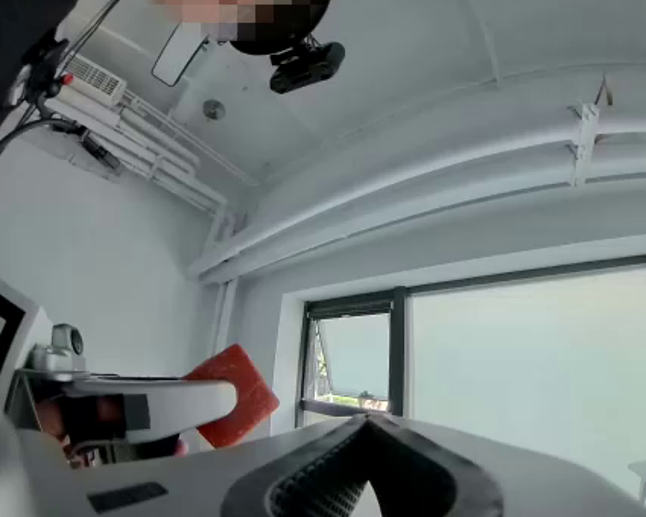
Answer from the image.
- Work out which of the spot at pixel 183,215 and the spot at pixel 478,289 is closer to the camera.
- the spot at pixel 478,289
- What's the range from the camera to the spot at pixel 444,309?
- 1.27 metres
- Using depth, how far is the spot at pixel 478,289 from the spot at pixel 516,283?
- 0.23 metres
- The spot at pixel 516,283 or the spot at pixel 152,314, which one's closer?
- the spot at pixel 516,283
